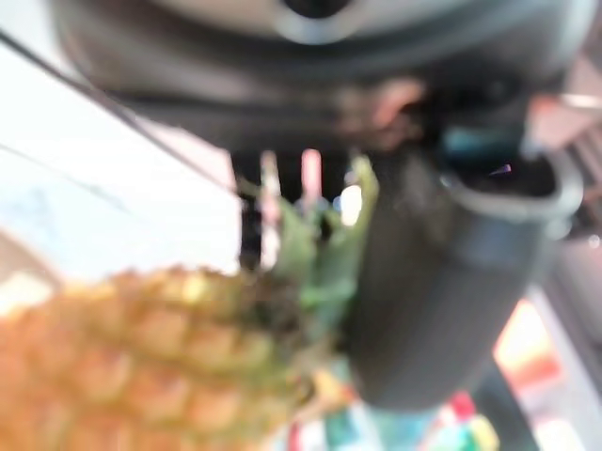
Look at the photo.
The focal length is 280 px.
Operator: Need depth of the point at (233, 326) from the camera.
[A] 48 mm
[B] 28 mm
[C] 84 mm
Robot: C
Operator: Checking: how far is the point at (185, 388) from my camera right now?
[A] 35 mm
[B] 18 mm
[C] 69 mm
Robot: C
Operator: how far away is the point at (406, 367) from the camera in this shot
[A] 118 mm
[B] 67 mm
[C] 38 mm
Robot: B
Operator: Measure how far the point at (97, 296) and the point at (406, 367) are from each other.
[A] 206 mm
[B] 84 mm
[C] 131 mm
Robot: B
Operator: The point at (310, 218) from the point at (233, 326), distance?
[A] 49 mm
[B] 77 mm
Robot: A
Operator: distance from camera to the point at (103, 310)?
[A] 75 mm
[B] 243 mm
[C] 135 mm
Robot: A
Operator: Depth to the point at (310, 218), please.
[A] 64 mm
[B] 111 mm
Robot: B
Operator: What's the depth of the point at (163, 273) in this frame?
[A] 91 mm
[B] 48 mm
Robot: A
